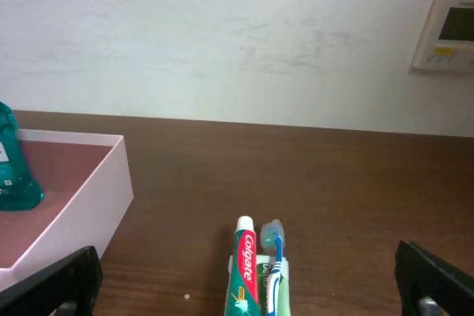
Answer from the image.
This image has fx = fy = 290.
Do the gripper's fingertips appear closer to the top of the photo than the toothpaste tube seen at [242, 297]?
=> yes
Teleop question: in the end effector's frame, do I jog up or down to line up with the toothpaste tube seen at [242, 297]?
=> down
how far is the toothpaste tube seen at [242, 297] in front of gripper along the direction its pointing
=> 0.080 metres
